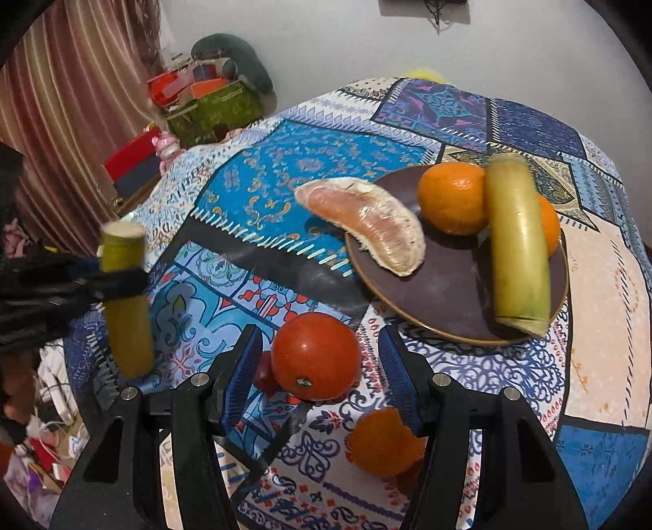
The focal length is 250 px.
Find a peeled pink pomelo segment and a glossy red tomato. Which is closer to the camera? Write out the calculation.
Peeled pink pomelo segment: pixel (358, 206), depth: about 18.2 cm
Glossy red tomato: pixel (316, 352), depth: about 11.7 cm
Compare the depths: 11.7 < 18.2
Closer to the camera: glossy red tomato
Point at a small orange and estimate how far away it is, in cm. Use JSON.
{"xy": [451, 188], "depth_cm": 15.6}
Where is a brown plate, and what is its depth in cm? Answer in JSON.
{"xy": [447, 297], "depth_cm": 15.4}
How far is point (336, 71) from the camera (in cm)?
103.1
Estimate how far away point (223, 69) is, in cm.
102.4
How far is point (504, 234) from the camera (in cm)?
11.2
